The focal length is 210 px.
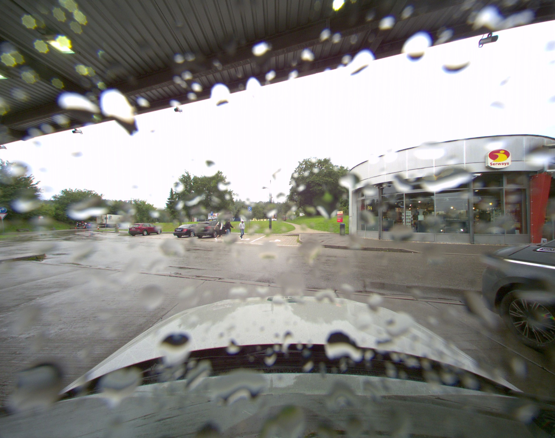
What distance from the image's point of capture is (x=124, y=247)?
1302cm

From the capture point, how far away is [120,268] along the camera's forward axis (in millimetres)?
7018

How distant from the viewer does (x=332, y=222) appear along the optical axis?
95.6 ft

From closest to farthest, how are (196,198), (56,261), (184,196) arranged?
(56,261) < (196,198) < (184,196)

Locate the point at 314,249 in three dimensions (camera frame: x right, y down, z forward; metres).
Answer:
(1.72, 1.59, 10.71)

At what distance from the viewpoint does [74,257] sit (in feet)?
30.2

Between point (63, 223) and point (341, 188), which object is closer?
point (341, 188)

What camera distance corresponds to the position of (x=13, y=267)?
712cm

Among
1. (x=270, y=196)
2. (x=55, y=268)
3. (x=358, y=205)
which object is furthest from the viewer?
(x=270, y=196)

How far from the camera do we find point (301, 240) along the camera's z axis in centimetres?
1377

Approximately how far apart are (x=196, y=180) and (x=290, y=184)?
2323 cm

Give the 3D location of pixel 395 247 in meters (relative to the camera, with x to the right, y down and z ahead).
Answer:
(5.20, 1.36, 9.49)

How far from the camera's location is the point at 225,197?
5318 cm

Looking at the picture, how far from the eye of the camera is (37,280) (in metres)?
5.52

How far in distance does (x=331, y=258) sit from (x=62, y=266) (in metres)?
9.57

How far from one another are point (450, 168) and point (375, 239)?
5397 millimetres

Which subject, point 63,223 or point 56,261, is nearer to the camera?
point 56,261

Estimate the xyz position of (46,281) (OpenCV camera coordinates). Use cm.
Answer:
(-596, 161, 527)

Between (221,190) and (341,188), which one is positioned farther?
(221,190)

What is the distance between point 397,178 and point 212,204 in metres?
44.9

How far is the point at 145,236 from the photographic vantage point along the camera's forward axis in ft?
83.2

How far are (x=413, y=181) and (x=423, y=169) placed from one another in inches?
34.1

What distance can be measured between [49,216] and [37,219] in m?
2.63
